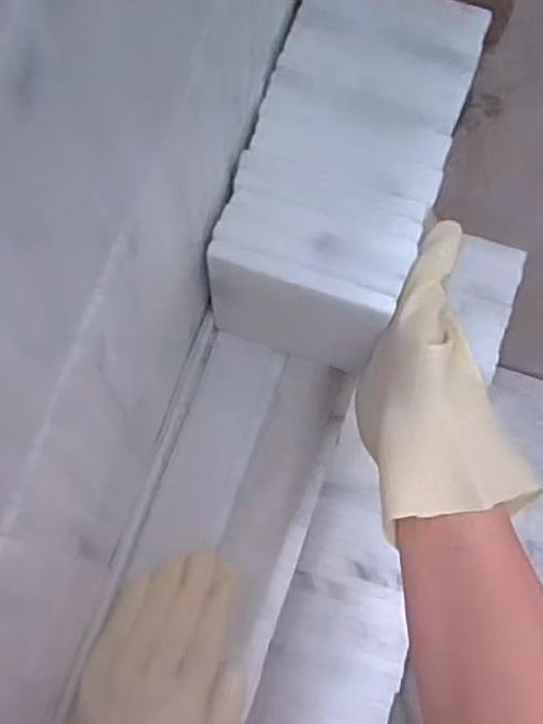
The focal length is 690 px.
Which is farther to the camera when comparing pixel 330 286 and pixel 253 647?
pixel 253 647

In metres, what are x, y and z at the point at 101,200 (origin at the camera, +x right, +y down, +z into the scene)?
(-0.054, -0.051, 0.222)

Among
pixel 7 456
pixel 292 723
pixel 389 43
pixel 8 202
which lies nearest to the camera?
pixel 8 202

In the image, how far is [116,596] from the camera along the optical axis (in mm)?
413

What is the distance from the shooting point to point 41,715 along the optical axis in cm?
36.0

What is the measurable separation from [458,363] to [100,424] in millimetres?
178

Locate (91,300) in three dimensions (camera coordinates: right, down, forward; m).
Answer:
(-0.063, -0.021, 0.240)

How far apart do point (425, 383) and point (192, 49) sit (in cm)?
18.4

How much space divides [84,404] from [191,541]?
7.47 inches

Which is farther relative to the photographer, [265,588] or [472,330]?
[472,330]

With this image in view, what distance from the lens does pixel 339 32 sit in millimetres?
376

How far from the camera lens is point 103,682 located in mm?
385

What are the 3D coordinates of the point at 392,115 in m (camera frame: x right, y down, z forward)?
(0.064, -0.130, 0.368)

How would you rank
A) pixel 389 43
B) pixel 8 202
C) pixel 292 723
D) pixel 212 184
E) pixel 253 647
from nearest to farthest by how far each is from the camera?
1. pixel 8 202
2. pixel 212 184
3. pixel 389 43
4. pixel 253 647
5. pixel 292 723

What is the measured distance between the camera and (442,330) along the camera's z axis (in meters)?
0.353

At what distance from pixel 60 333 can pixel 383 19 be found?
0.266m

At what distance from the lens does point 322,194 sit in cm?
36.3

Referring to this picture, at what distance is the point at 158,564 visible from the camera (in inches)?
16.31

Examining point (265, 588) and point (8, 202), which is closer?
point (8, 202)

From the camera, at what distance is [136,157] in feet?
0.775

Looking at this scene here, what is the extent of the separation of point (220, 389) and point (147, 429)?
7.1cm

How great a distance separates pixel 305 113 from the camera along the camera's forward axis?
1.212 ft

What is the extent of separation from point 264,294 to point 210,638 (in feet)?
0.685
